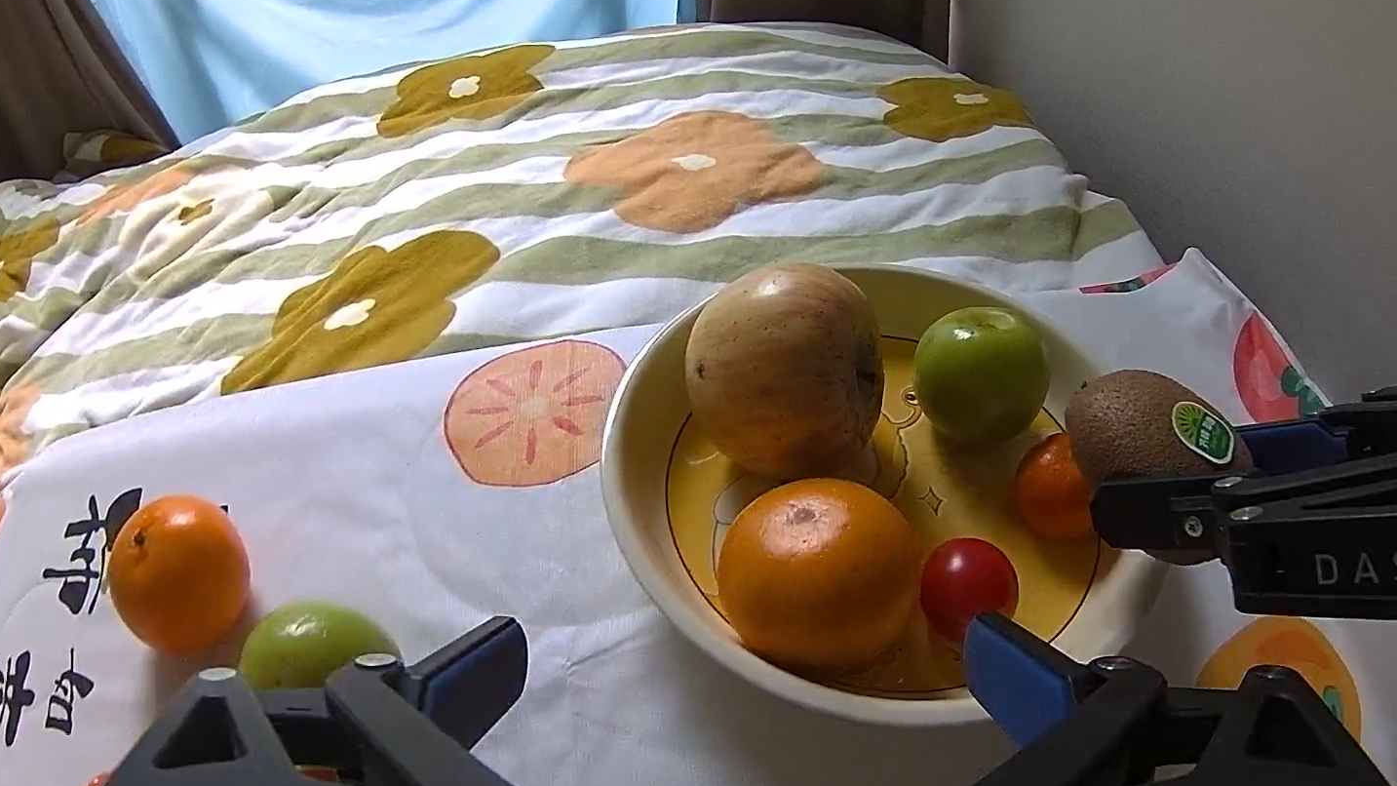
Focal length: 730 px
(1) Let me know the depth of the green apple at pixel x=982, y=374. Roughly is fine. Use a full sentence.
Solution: The range from the camera to the green apple at pixel x=982, y=374 is 25 centimeters.
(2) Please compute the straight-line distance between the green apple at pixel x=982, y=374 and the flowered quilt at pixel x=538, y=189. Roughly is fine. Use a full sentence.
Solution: Taking depth into account, the green apple at pixel x=982, y=374 and the flowered quilt at pixel x=538, y=189 are 65 centimeters apart.
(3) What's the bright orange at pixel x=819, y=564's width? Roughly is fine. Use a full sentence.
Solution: A gripper closing on the bright orange at pixel x=819, y=564 needs an opening of about 6 centimeters.
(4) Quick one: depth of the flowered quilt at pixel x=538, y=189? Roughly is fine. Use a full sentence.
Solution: From where the picture was taken, the flowered quilt at pixel x=538, y=189 is about 75 centimeters away.
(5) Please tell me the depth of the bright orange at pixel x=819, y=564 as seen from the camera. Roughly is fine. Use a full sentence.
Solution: Looking through the camera, the bright orange at pixel x=819, y=564 is about 19 centimeters away.
